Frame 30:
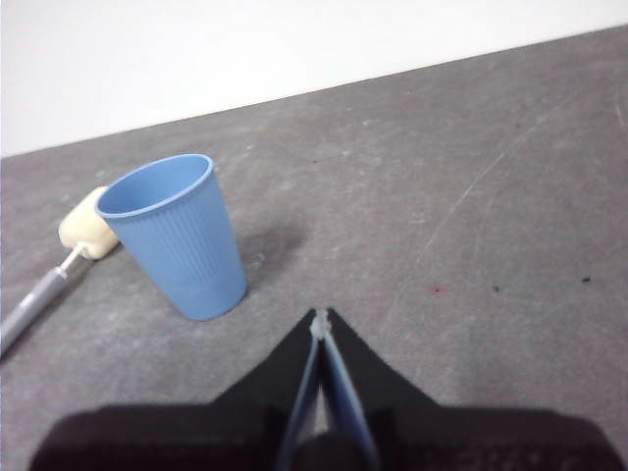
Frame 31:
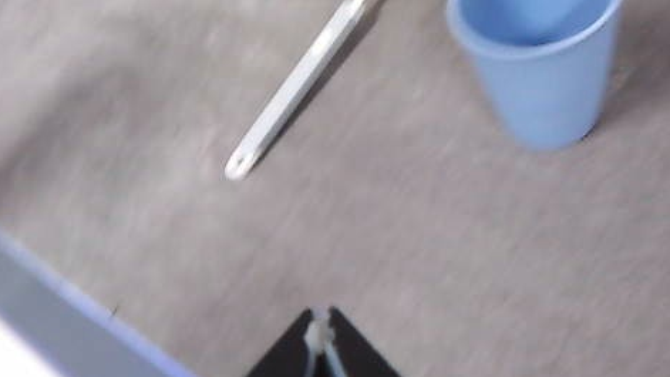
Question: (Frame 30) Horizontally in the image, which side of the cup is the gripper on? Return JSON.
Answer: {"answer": "right"}

